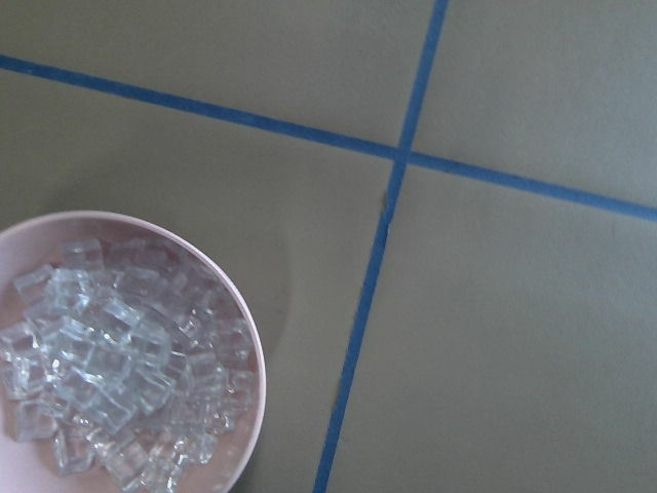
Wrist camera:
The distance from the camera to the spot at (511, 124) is 0.36 m.
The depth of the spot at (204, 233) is 0.37 m.
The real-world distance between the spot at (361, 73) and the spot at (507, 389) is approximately 0.27 m.
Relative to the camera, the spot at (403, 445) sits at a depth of 0.37 m.
